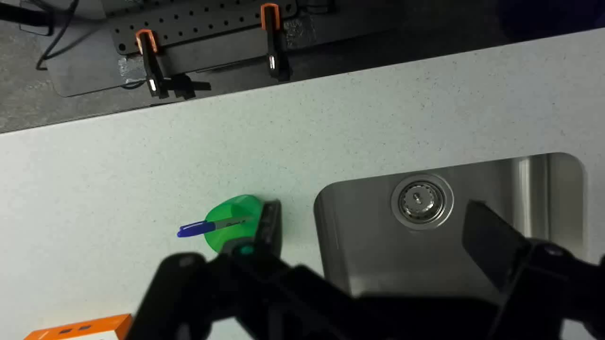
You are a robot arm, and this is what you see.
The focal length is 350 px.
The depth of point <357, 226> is 52 cm.
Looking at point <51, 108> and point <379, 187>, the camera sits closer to point <379, 187>.
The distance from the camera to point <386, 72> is 46 cm.
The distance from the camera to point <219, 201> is 53 cm.
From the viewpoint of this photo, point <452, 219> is 52 cm away.
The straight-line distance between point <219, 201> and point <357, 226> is 21 cm.
